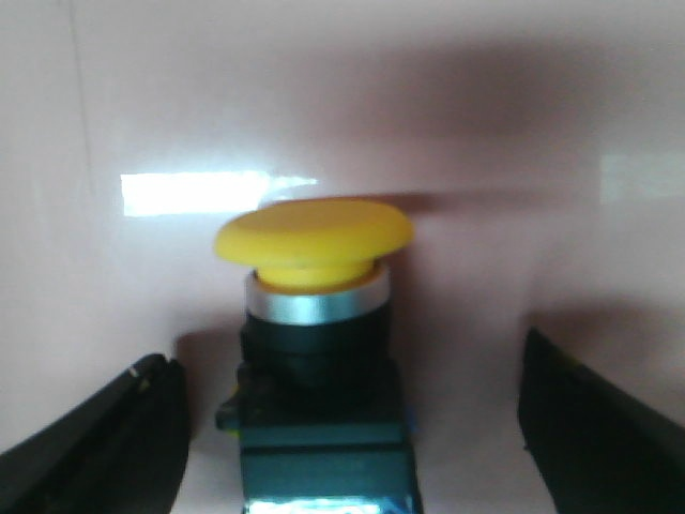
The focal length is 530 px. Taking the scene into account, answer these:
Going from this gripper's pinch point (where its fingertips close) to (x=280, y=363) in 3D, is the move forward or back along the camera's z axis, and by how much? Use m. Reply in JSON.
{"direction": "back", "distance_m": 0.019}

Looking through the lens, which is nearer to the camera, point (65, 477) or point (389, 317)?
point (65, 477)

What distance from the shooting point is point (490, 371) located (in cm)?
13.2

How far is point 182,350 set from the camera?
130mm

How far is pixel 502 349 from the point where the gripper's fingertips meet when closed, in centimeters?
4.1

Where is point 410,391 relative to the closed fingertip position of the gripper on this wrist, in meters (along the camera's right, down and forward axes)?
(0.015, 0.005, 0.015)

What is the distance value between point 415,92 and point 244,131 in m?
0.041

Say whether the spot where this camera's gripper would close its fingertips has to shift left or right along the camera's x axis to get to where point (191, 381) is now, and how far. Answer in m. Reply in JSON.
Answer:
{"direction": "left", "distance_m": 0.040}

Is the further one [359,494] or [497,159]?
[497,159]

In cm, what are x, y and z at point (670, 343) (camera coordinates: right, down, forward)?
(8.1, 2.4, 13.0)

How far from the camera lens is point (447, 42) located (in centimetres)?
12.0

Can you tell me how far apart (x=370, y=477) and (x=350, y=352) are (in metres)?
0.023

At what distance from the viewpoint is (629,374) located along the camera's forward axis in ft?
0.430

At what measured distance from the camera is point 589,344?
0.427 feet

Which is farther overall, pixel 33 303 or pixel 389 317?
pixel 33 303

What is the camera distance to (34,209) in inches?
4.91

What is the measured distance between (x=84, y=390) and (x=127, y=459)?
0.050 meters

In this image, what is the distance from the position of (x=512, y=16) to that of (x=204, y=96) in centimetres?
7.2

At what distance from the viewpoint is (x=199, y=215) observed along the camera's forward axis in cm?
12.4

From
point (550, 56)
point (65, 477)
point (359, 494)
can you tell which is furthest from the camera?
point (550, 56)

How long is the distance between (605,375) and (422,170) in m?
0.068

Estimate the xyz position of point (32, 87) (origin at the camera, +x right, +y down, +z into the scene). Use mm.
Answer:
(-69, -35, 120)

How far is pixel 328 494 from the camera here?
0.097 meters

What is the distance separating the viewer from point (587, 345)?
13.0 centimetres

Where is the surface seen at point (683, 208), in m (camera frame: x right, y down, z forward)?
(0.081, -0.009, 0.125)

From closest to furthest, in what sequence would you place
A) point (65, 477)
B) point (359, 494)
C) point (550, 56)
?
point (65, 477)
point (359, 494)
point (550, 56)
